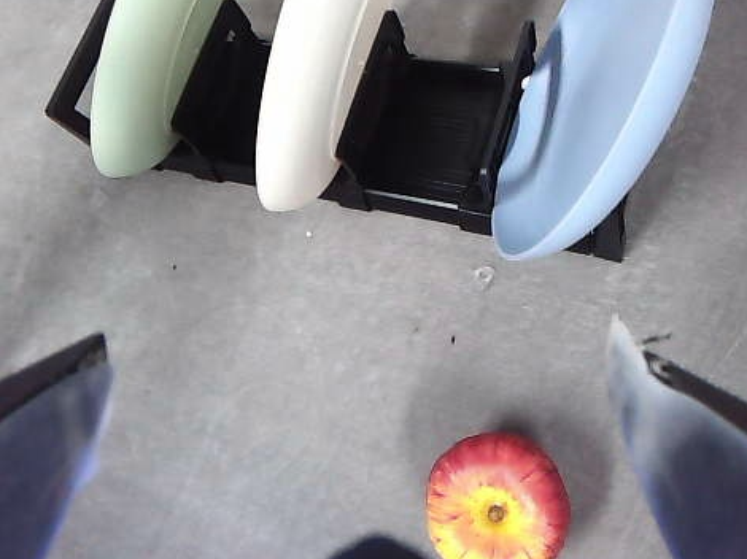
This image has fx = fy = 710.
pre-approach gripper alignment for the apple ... Right by 0.062m, down by 0.177m.
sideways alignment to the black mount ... Right by 0.042m.
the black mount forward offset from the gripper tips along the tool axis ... 0.363m.
